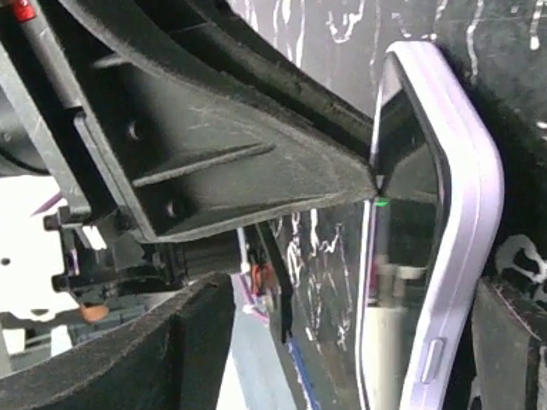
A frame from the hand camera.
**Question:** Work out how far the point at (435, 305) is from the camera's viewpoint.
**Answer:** About 14.9 cm

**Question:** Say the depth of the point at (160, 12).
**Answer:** About 20.8 cm

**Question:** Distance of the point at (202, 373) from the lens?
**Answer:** About 12.5 cm

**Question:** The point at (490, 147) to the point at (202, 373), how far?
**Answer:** About 7.8 cm

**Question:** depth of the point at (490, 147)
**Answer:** About 13.5 cm

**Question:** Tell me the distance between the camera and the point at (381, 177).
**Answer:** About 18.8 cm

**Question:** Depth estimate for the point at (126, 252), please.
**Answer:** About 47.9 cm

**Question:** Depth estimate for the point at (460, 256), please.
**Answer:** About 13.8 cm

